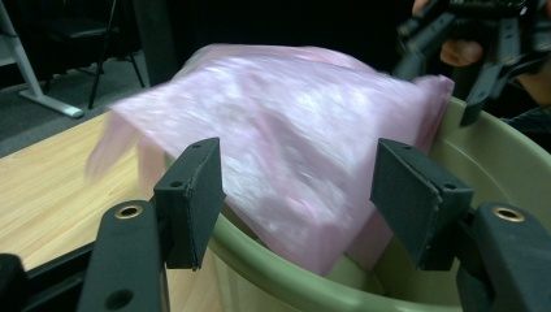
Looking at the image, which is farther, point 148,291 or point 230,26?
point 230,26

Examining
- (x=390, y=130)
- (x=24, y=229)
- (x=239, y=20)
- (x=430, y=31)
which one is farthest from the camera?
(x=239, y=20)

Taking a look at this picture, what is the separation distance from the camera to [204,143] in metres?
0.100

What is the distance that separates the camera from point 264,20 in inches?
46.35

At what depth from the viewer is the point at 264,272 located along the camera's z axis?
0.105 metres

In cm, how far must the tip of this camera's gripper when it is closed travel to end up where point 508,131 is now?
16.4

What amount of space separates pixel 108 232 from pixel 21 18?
8.076ft

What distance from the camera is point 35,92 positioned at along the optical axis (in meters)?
1.746

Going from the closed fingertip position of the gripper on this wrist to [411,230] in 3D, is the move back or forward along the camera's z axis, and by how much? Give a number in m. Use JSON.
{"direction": "back", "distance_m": 0.032}

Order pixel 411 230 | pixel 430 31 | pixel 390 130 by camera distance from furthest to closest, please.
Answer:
pixel 430 31, pixel 390 130, pixel 411 230

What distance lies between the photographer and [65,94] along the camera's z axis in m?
1.889

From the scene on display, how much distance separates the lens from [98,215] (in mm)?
337

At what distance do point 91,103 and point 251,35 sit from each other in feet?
3.906

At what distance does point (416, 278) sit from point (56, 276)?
252 mm

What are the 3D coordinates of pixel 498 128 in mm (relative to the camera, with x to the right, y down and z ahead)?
(152, -19, 191)

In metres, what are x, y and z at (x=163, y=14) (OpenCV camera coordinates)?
(-0.547, -0.689, 1.366)

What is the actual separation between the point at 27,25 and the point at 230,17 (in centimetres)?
140.4

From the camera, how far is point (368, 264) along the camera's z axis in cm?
28.2

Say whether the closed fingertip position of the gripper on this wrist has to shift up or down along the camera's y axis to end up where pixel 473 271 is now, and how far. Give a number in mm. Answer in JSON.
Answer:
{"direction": "down", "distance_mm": 19}

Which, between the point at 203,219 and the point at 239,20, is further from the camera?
the point at 239,20

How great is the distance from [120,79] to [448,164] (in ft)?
7.877

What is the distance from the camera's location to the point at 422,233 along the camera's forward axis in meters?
0.076

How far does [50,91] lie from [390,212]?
2.425 meters

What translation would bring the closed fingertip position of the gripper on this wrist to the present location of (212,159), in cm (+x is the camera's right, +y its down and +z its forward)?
(-3.0, -0.6, -2.0)

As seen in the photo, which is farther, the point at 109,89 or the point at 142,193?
the point at 109,89

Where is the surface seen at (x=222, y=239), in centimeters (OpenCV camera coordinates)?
(-1.9, 3.0, 10.2)

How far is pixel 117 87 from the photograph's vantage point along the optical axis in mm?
2031
